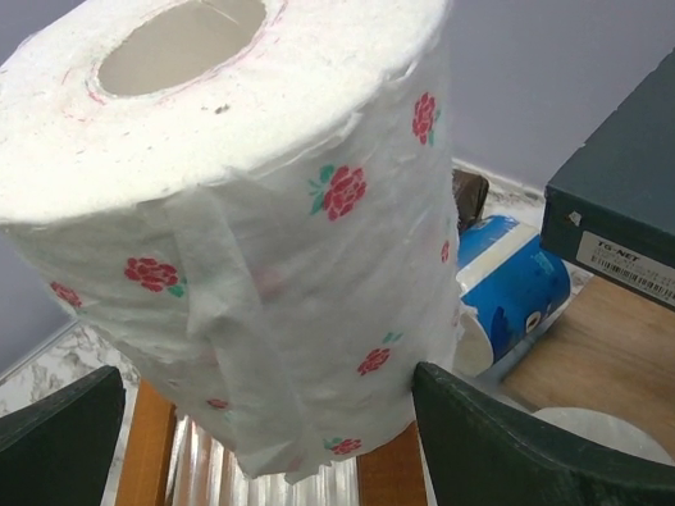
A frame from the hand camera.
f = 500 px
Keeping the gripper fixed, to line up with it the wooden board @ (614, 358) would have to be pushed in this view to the left.
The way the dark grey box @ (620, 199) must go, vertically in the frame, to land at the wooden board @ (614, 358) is down.
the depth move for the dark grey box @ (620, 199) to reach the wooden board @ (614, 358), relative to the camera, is farther
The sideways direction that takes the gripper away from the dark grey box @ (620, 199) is left.
